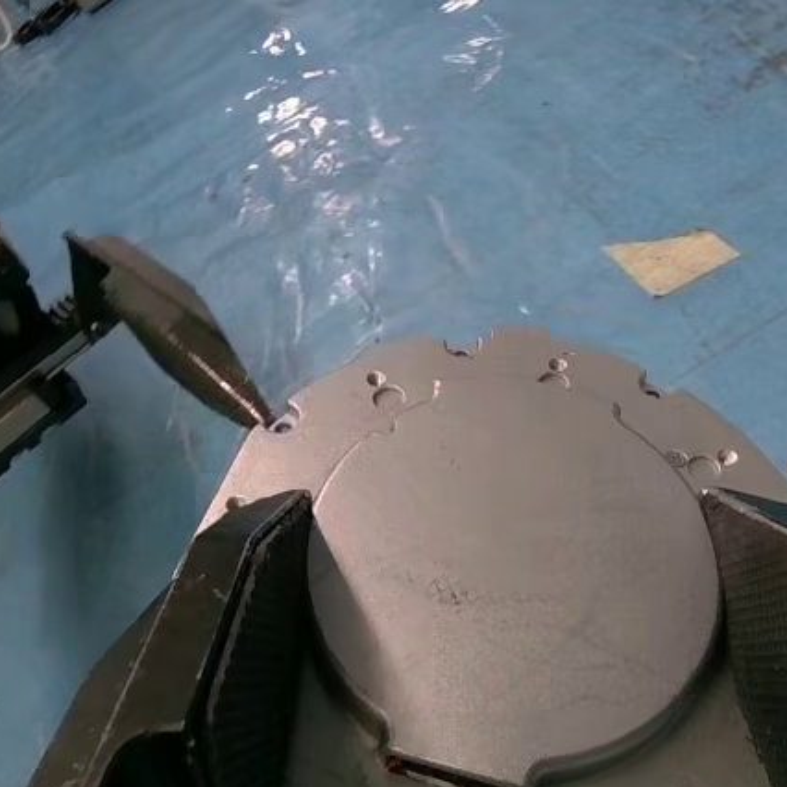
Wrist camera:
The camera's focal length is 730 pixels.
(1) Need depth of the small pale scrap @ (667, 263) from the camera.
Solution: 19.9 centimeters
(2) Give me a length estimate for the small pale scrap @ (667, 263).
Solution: 2.9 centimeters
